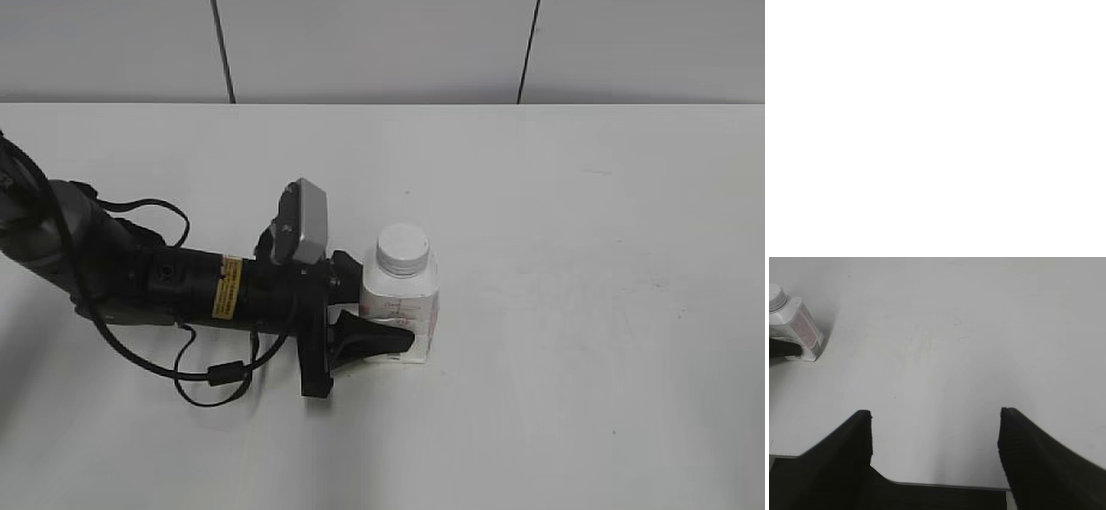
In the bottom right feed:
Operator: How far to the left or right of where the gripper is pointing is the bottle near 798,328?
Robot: left by 19.9 centimeters
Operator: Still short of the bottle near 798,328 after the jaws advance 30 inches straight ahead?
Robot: nope
